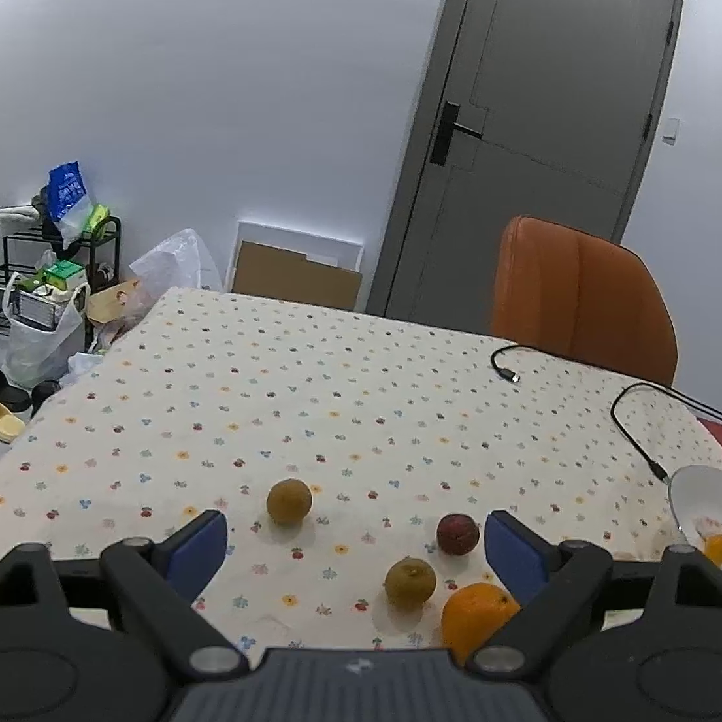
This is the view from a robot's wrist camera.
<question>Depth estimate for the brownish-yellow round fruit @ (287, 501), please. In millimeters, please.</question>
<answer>267mm.</answer>
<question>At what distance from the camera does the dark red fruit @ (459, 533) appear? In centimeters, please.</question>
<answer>27.3cm.</answer>
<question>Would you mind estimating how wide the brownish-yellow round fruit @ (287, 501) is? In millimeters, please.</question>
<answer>26mm.</answer>
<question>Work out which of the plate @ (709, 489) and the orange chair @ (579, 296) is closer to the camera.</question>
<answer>The plate.</answer>
